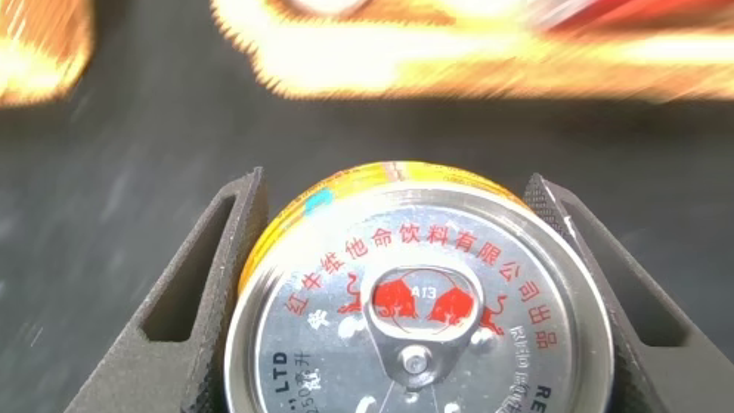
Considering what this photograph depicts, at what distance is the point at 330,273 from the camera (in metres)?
0.081

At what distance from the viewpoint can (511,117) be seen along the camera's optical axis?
0.256 meters

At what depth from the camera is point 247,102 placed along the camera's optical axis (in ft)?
0.842

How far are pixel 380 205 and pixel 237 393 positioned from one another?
0.040m

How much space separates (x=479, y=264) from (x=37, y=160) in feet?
0.875

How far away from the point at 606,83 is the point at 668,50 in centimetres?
4.6

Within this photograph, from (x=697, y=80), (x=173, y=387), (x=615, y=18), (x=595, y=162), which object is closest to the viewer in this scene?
(x=173, y=387)

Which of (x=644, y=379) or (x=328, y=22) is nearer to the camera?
(x=644, y=379)

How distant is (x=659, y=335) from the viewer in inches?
3.53

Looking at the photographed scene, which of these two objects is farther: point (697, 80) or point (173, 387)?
point (697, 80)

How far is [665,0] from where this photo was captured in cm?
18.0

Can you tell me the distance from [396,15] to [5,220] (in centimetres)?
23.8

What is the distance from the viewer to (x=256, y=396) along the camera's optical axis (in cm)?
8.1

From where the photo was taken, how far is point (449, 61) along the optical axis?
212mm

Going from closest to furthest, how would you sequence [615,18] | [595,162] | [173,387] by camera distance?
[173,387], [615,18], [595,162]

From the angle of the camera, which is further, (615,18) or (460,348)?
(615,18)

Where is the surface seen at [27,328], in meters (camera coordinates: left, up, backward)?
(0.184, -0.066, -0.254)

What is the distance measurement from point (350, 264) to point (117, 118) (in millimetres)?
227

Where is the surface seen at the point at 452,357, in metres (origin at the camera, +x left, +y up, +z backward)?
(-0.015, -0.026, -0.081)

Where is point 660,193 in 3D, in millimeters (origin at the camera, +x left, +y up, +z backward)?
(-155, 7, -254)

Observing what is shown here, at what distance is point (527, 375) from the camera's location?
8.2 centimetres

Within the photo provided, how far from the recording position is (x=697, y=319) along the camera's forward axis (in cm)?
25.2

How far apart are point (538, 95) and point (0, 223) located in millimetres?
298
